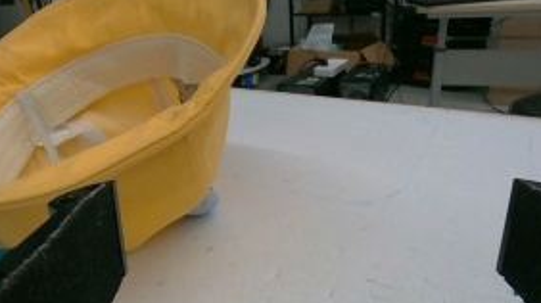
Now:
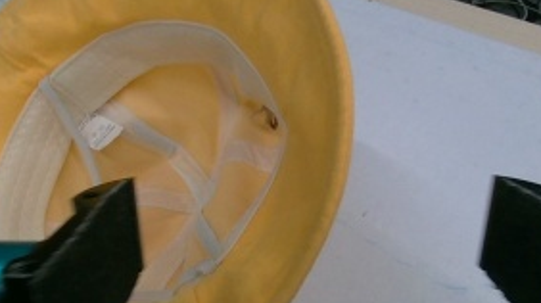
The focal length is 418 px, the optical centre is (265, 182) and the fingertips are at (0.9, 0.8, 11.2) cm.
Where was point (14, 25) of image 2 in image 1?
[2, 54]
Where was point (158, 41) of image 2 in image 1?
[119, 61]
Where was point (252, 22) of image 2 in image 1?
[193, 12]
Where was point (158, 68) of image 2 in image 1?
[114, 92]
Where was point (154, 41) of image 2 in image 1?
[116, 60]
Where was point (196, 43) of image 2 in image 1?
[149, 56]
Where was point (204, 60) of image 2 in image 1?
[153, 73]
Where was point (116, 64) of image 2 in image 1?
[82, 86]
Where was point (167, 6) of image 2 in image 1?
[130, 29]
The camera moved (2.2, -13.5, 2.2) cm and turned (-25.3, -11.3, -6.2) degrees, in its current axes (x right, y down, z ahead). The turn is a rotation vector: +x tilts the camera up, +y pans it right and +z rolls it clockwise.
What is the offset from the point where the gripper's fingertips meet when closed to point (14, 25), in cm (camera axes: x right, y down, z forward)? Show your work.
Match in image 1: (2, 54)
Lens distortion: small
Corrected for the turn = (2, 54) rotated by (25.3, 11.3, 6.2) degrees = (79, -199)
Disparity in y = -199 - 25 = -224 px
Pixels from centre = -199 - 182 = -381 px
Depth = (focal length * move down - pixels from centre * move ahead) / disparity = (418 * (-13.5) - (-381) * 2.2) / (-224) = (-5643 - (-838.2)) / (-224) = -4804.8 / (-224) = 21.4 cm
Right of the camera ~ -13.0 cm
Down from the camera ~ -8.1 cm
From the fingertips = (right, down, depth) - fingertips = (-13.0, -8.1, 21.4) - (0.9, 0.8, 11.2) = (-13.9, -8.9, 10.2) cm
Between the fingers? no
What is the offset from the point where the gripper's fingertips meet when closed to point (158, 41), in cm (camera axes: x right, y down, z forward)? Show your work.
Match in image 1: (119, 61)
Lens distortion: small
Corrected for the turn = (119, 61) rotated by (25.3, 11.3, 6.2) degrees = (209, -188)
Disparity in y = -188 - 41 = -229 px
Pixels from centre = -188 - 182 = -370 px
Depth = (focal length * move down - pixels from centre * move ahead) / disparity = (418 * (-13.5) - (-370) * 2.2) / (-229) = (-5643 - (-814)) / (-229) = -4829 / (-229) = 21.1 cm
Right of the camera = (x - centre x) * depth / focal length = (158 - 265) * 21.1 / 418 = -5.4 cm
Down from the camera = (y - centre y) * depth / focal length = (41 - 182) * 21.1 / 418 = -7.1 cm
From the fingertips = (right, down, depth) - fingertips = (-5.4, -7.1, 21.1) - (0.9, 0.8, 11.2) = (-6.3, -7.9, 9.9) cm
Between the fingers? no
